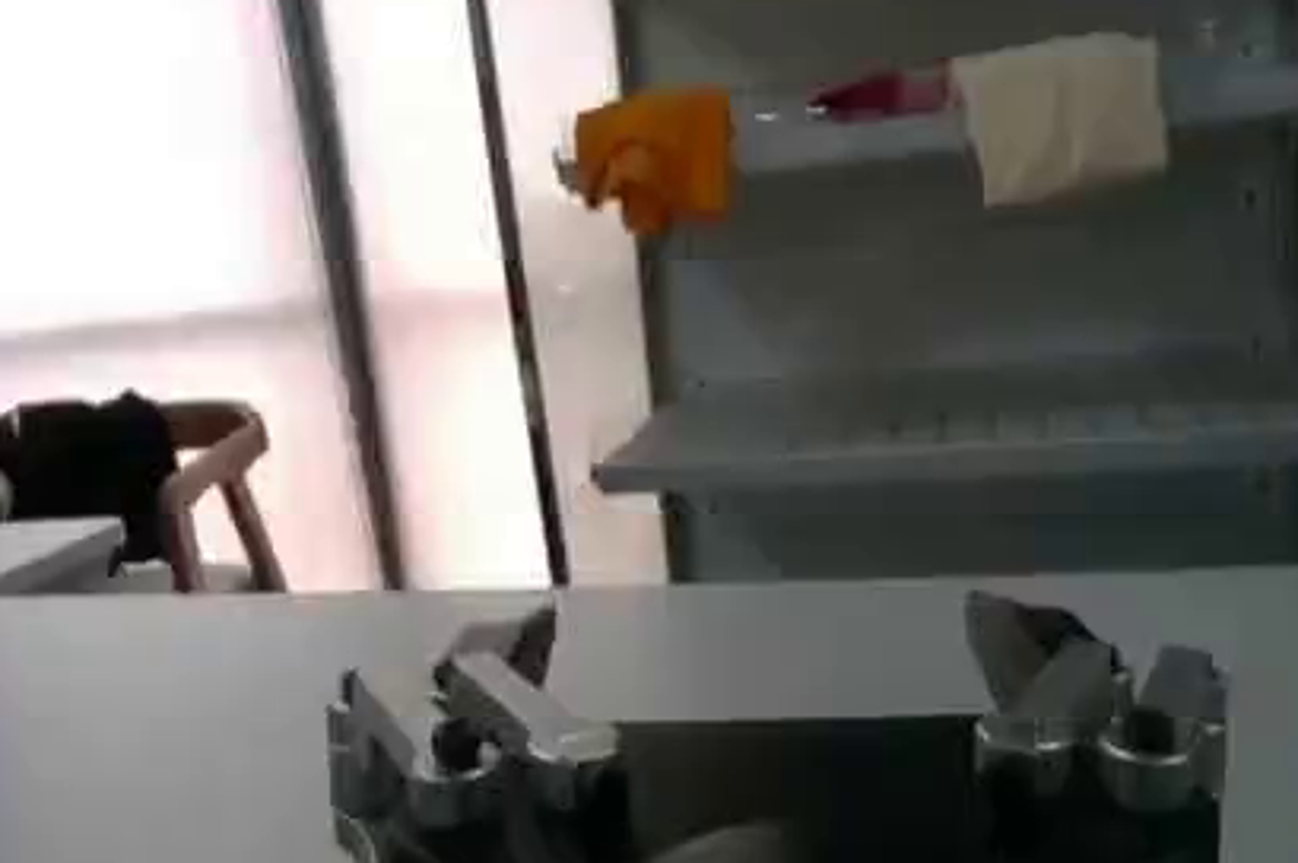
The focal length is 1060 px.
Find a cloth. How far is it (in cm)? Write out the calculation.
Position in the image: (1064, 122)
Edges: (968, 136), (1161, 96)
Size in the image = √((1161 - 968)² + (136 - 96)²) = 197 px
True size ≈ 19.4 cm
Distance = focal length · true size / size in the image = 1060 · 19.4 / 197 = 104.4 cm
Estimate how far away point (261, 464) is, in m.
2.14
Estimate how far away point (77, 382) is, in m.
2.21
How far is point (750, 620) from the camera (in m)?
0.63
